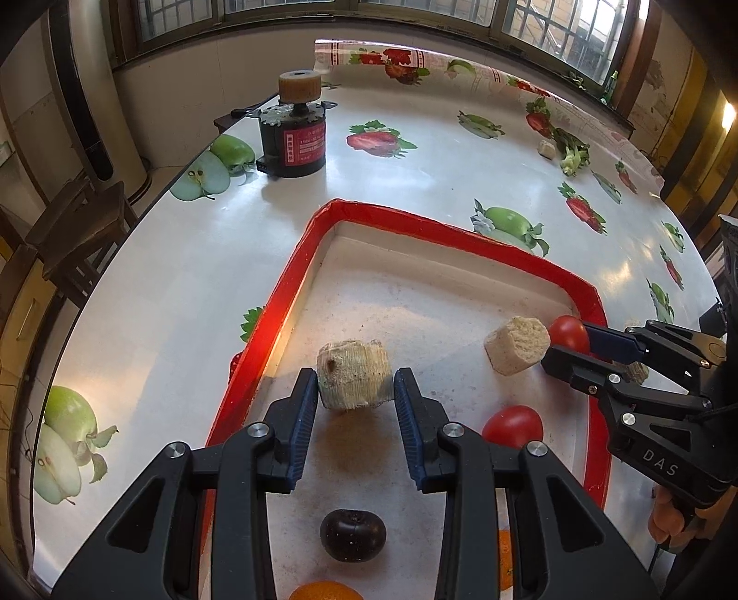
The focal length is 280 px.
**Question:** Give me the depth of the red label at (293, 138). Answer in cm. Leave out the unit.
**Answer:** 19.7

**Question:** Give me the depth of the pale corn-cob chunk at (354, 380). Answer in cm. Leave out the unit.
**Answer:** 10.9

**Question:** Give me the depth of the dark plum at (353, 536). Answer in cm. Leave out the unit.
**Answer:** 8.5

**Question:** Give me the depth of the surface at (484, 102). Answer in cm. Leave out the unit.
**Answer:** 36.6

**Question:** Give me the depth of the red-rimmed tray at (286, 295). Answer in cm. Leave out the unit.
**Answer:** 14.2

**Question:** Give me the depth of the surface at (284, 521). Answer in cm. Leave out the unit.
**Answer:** 10.3

